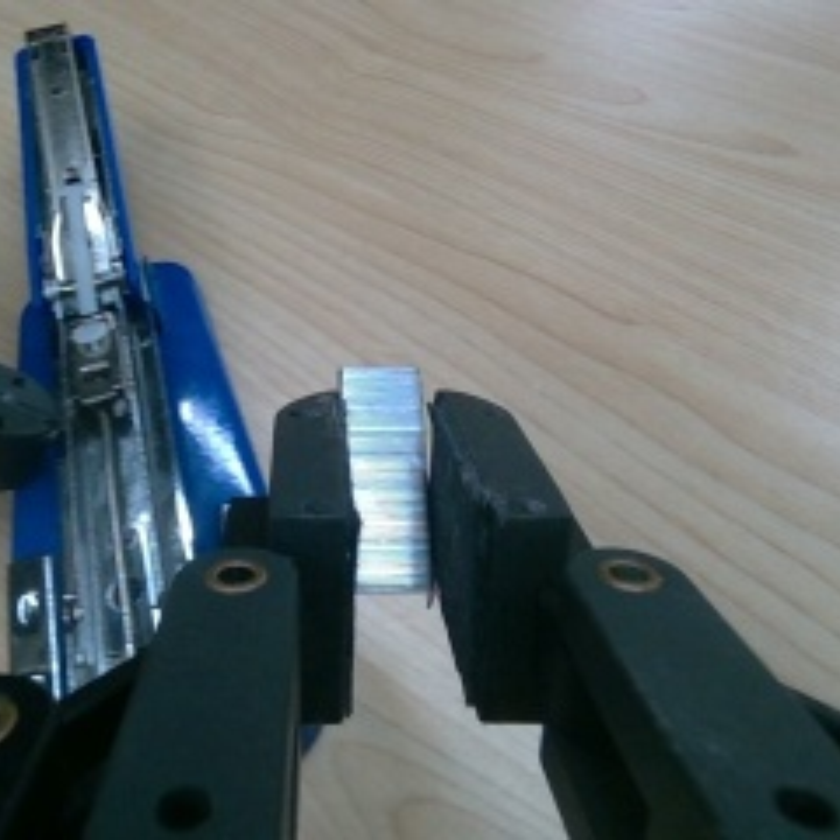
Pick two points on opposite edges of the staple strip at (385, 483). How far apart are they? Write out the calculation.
Physical size: about 2.9 cm
Edge pixels: (385, 369), (385, 593)
Size in pixels = 593 - 369 = 224 px
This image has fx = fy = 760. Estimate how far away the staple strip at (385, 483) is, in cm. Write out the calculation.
Depth = focal length * physical size / size in pixels = 760 * 2.9 / 224 = 9.8 cm
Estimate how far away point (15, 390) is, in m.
0.16
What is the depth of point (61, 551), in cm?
15.3
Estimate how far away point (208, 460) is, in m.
0.17
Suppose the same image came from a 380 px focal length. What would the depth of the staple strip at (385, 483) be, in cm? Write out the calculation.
Depth = focal length * physical size / size in pixels = 380 * 2.9 / 224 = 4.9 cm
